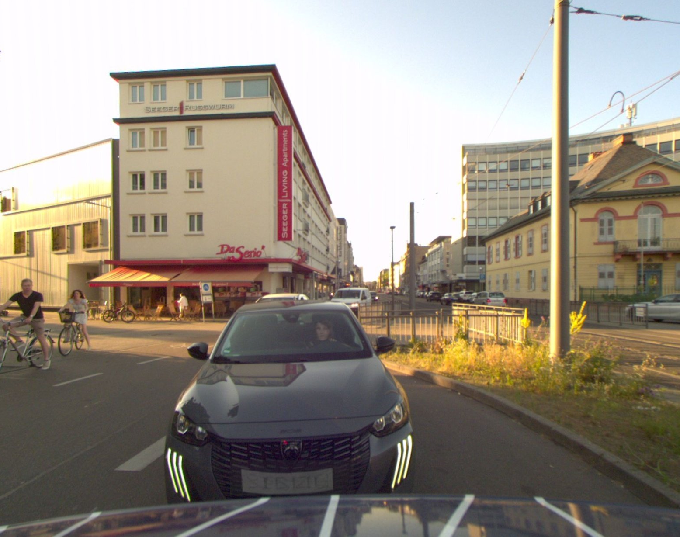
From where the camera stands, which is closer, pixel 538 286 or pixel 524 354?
pixel 524 354

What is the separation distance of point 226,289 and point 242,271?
191cm

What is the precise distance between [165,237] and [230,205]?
487 cm

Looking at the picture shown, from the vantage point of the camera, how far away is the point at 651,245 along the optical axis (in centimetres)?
3083

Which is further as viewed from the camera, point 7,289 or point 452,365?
point 7,289

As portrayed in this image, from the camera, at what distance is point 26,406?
5944 millimetres

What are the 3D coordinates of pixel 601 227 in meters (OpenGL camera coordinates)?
(20.54, 3.12, -31.87)

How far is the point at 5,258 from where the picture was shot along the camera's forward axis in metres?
33.0

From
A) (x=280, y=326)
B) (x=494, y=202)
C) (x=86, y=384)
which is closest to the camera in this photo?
(x=280, y=326)

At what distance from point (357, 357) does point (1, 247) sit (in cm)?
4154

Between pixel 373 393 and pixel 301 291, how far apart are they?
34.7 metres

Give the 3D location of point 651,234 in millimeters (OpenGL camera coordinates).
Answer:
(23628, 2516, -30877)

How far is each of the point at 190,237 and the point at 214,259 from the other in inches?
83.0

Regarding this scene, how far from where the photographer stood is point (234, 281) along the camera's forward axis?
22450mm

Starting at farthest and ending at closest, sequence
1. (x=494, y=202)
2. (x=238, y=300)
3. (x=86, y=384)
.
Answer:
(x=494, y=202)
(x=238, y=300)
(x=86, y=384)

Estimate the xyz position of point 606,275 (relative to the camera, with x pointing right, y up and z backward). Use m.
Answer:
(20.84, -0.61, -31.54)

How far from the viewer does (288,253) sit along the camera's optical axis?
30582 millimetres

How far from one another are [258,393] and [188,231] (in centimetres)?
2537

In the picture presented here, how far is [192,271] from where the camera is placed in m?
24.7

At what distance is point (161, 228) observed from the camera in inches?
1041

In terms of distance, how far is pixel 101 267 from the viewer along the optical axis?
88.8 feet

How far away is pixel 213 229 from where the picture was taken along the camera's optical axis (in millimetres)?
25955

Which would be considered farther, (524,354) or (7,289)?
(7,289)
